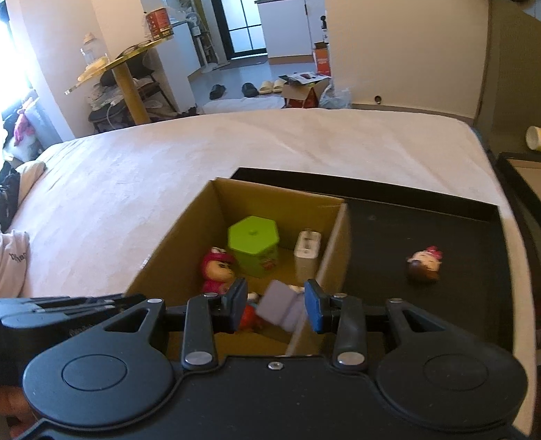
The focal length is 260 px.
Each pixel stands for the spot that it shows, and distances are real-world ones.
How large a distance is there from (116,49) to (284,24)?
1.423 m

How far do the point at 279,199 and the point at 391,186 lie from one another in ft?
0.493

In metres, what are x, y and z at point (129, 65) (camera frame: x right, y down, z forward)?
(-0.791, -0.861, 1.097)

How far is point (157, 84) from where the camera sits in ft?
4.286

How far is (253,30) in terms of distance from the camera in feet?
7.416

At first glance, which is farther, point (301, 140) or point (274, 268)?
point (301, 140)

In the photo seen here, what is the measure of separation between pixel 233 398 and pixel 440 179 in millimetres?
380

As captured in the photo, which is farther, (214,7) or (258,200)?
(214,7)

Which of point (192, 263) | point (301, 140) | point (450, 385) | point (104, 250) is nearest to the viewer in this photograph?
point (450, 385)

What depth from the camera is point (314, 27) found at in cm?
175.9

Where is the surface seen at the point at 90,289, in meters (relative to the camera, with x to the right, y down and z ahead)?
(-0.260, 0.099, 0.296)

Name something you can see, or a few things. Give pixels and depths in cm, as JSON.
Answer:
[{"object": "black tray", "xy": [459, 242], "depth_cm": 24.6}]

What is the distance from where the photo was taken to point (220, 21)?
2232 mm

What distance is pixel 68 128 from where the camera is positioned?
1158 millimetres

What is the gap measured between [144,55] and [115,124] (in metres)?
0.427

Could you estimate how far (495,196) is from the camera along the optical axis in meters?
0.259

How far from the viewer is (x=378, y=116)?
17.63 inches

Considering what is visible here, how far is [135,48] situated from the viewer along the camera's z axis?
736 mm
